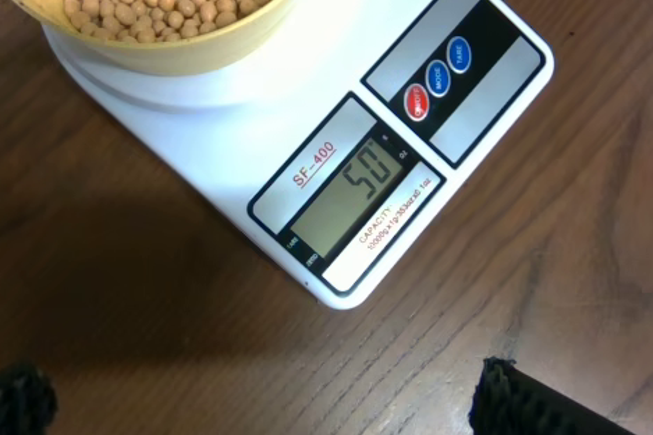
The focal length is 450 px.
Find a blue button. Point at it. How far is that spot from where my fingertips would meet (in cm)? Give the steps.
Where the fingertips would meet: at (262, 392), depth: about 9.5 cm
Blue button: at (460, 56), depth: about 19.2 cm
Ahead = object depth - fingertip depth = 19.2 - 9.5 = 9.7 cm
Right of the fingertips: about 8.3 cm
Down from the fingertips: about -10.8 cm
Distance = sqrt(ahead^2 + right^2 + down^2) = sqrt(9.7^2 + 8.3^2 + (-10.8)^2) = 16.7 cm
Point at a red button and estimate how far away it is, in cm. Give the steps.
Location: (417, 94)
Edges: (417, 84), (417, 120)
Span in the image = 120 - 84 = 36 px
True span: about 1.5 cm
Depth = focal length * true span / span in the image = 450 * 1.5 / 36 = 18.8 cm
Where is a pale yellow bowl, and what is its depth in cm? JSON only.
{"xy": [194, 56], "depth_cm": 15.0}
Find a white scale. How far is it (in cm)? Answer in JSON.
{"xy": [329, 138], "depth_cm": 18.2}
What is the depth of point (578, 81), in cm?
20.3
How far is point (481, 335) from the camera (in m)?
0.187
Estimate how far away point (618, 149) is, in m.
0.199
